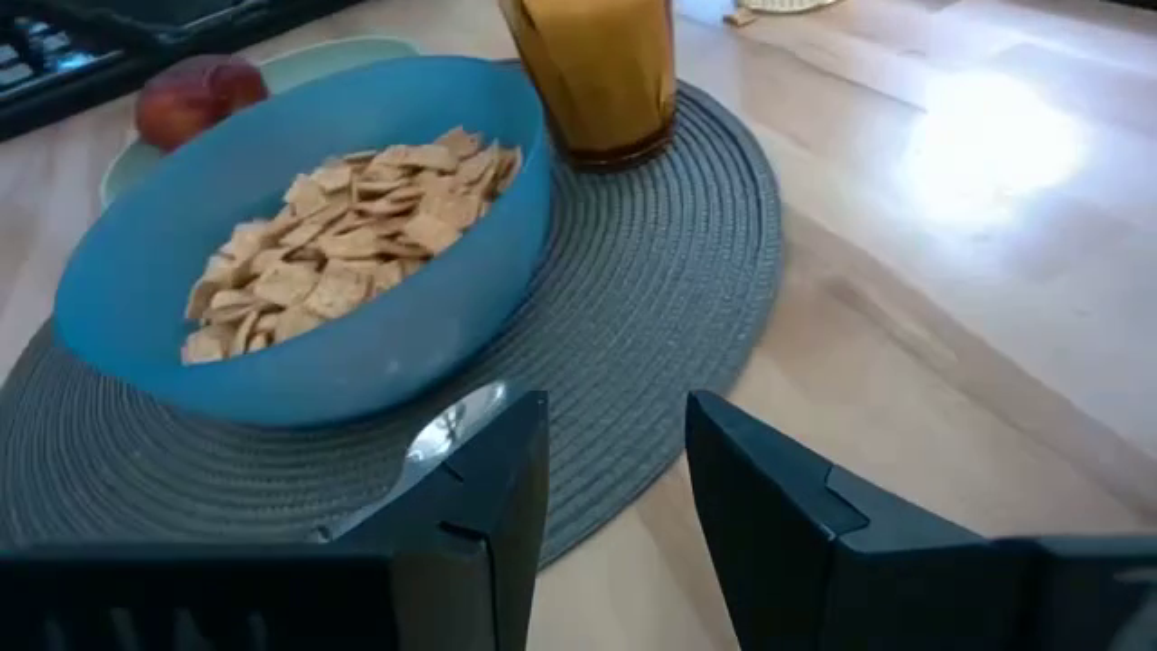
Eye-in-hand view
Which way should the red fruit at pixel 199,91 slide to get farther from the centre of the photo, left or right?
Answer:
left
Which half, bottom or top, does the small blue bowl at pixel 344,371 occupy after the frame is given a three-quarter turn clockwise?
Answer:
bottom
Someone sharing the camera's viewpoint is told to glance toward the red fruit at pixel 199,91. With 12 o'clock straight ahead, should they glance nearer 3 o'clock or 9 o'clock?
Answer:
9 o'clock
